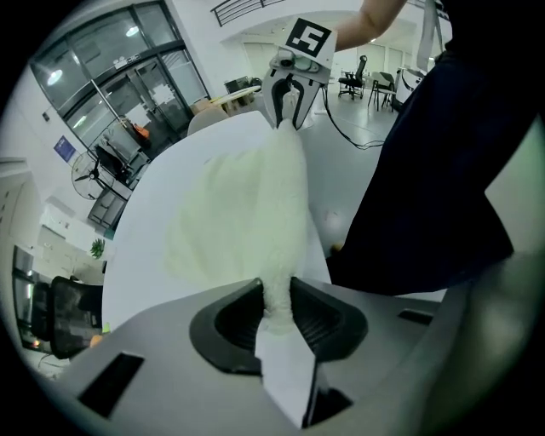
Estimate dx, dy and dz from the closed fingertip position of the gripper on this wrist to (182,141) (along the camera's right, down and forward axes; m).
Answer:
(-0.451, -0.425, 0.389)

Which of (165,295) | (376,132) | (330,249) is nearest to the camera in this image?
(165,295)

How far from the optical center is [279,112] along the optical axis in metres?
0.200

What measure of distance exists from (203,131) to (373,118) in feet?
9.156

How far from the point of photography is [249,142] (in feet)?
1.053

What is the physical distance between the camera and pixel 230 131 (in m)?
0.396

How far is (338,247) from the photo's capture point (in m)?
0.802

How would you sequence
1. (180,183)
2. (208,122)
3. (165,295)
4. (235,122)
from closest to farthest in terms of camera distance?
(165,295) < (180,183) < (235,122) < (208,122)

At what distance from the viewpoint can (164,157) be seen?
1.552ft

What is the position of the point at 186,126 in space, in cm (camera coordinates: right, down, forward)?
(-242.8, -254.3, 272.7)

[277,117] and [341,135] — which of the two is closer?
[277,117]

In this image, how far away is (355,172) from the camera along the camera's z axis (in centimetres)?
115.8

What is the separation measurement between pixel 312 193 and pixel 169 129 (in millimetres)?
3877

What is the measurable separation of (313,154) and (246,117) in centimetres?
116.5

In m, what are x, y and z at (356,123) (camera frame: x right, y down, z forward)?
(1.365, -1.546, 1.597)

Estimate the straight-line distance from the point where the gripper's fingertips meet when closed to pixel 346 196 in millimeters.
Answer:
1178

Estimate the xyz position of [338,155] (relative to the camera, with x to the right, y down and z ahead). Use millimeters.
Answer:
(760, -720, 1312)

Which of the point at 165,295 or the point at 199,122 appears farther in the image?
the point at 199,122

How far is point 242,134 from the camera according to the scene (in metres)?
0.361

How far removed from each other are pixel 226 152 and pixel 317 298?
0.373 meters

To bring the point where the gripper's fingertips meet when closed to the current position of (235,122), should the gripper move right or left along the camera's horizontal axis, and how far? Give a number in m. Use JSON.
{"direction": "left", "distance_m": 0.160}

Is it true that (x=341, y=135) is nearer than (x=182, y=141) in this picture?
No

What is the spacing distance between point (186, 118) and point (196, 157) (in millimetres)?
4054

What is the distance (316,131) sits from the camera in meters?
1.628

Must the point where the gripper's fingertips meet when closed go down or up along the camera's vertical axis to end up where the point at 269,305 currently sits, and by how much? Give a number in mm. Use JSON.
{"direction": "down", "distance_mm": 24}

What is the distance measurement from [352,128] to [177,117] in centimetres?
407.9

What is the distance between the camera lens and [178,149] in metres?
0.461
